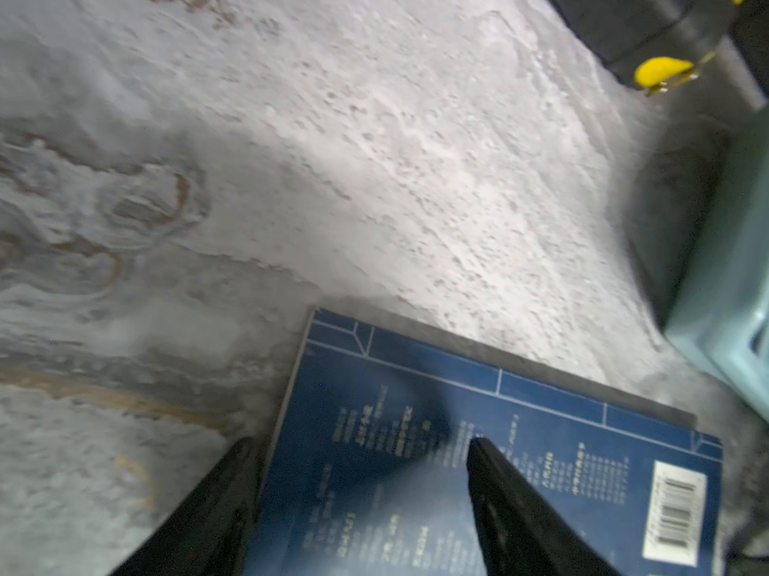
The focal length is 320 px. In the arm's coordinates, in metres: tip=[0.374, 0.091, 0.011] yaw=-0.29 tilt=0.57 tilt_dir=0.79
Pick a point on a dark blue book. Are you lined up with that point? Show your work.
Dark blue book: at (410, 380)
Spot straight below the gripper: (370, 461)
Error right in the image ≈ 0.012 m
Error up in the image ≈ 0.021 m
Image right, in the arm's axes = (cos(yaw), sin(yaw)) = (cos(-0.29), sin(-0.29)) = (0.958, -0.286)
Image up, in the arm's axes = (-sin(yaw), cos(yaw)) = (0.286, 0.958)
Move = error right · image right + error up · image up = 0.012 · (0.958, -0.286) + 0.021 · (0.286, 0.958) = (0.018, 0.017) m
New position = tip + move = (0.374, 0.091) + (0.018, 0.017) = (0.392, 0.108) m
Distance to move = √(0.018² + 0.017²) = 0.025 m
Lined up (within 0.02 m)? 0.025 ≥ 0.02, so no
